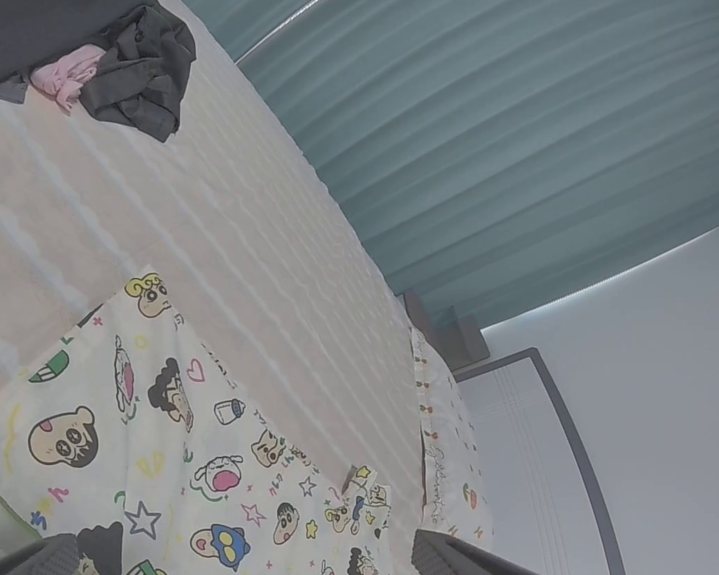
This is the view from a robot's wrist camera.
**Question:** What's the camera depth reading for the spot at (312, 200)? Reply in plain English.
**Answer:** Around 103.7cm.

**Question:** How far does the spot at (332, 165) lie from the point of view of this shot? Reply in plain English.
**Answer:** I'd say 158.5cm.

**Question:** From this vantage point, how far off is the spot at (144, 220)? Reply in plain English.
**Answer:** Its depth is about 33.8cm.

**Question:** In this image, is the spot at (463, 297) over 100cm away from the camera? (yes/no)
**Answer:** Yes

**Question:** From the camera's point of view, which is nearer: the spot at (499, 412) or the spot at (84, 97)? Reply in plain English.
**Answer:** Should be the spot at (84, 97).

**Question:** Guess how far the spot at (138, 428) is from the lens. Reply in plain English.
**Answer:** That's 20.7cm.

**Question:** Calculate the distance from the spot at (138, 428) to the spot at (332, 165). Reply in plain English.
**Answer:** I get 151.7cm.

